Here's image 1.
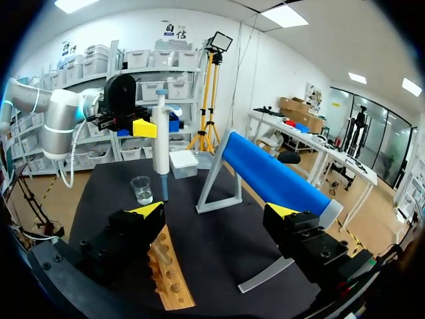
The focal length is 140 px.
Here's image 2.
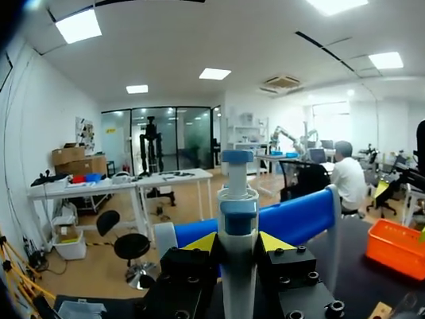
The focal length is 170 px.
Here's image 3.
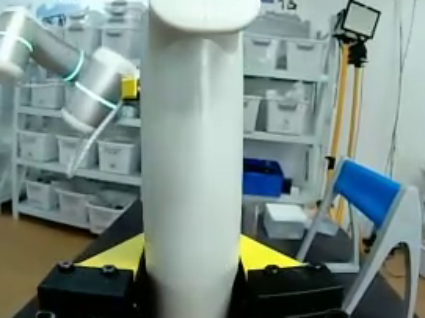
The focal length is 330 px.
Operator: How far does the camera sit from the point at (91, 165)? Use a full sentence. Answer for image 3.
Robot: The depth of the point at (91, 165) is 2.4 m.
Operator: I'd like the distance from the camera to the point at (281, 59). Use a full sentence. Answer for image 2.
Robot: The distance between the lens and the point at (281, 59) is 2.5 m.
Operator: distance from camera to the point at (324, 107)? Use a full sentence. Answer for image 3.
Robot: In camera coordinates, the point at (324, 107) has a depth of 2.4 m.
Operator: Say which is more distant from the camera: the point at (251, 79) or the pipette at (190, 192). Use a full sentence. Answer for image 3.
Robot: As for the point at (251, 79) and the pipette at (190, 192), the farther away is the point at (251, 79).
